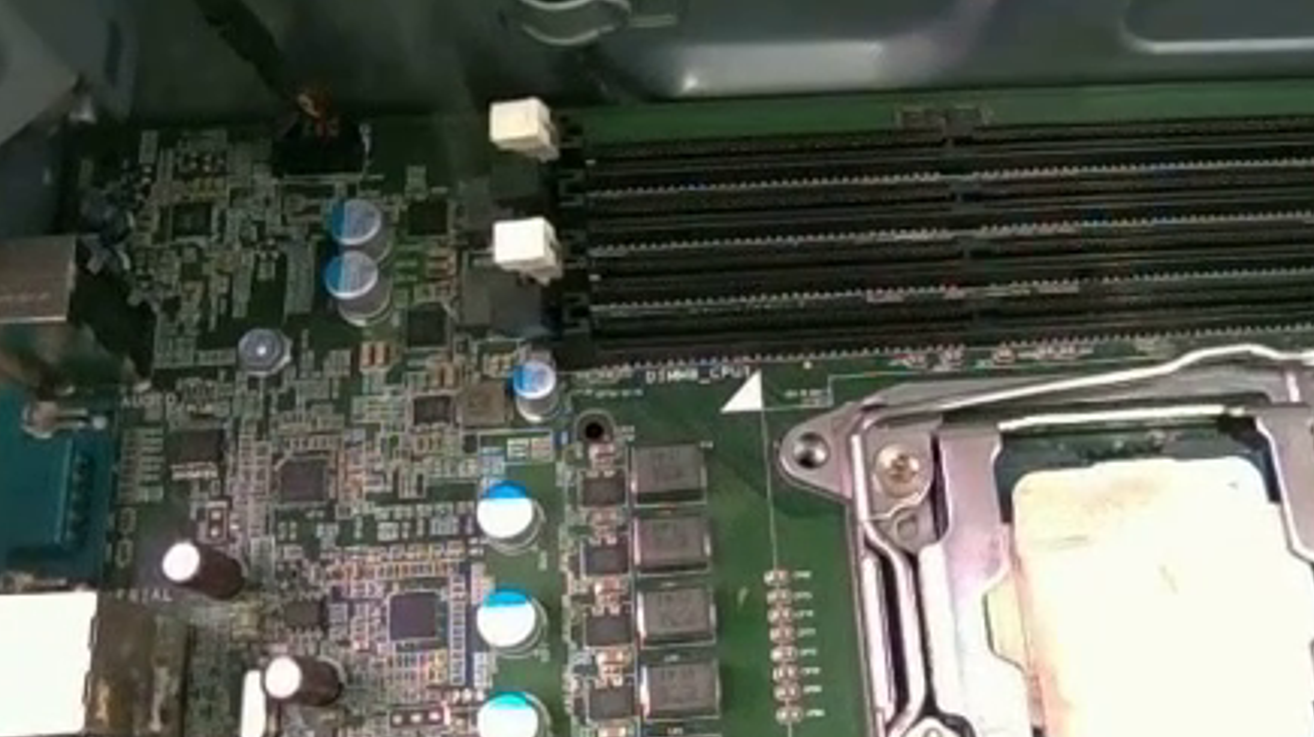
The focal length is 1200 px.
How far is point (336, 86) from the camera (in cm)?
19.0
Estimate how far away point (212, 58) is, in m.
0.176
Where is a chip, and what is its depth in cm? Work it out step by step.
Position in the image: (669, 542)
Opposite edges: (632, 542), (708, 542)
Span in the image = 708 - 632 = 76 px
Real span ≈ 1.1 cm
Depth = focal length * real span / span in the image = 1200 * 1.1 / 76 = 17.4 cm
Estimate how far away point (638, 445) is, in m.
0.180
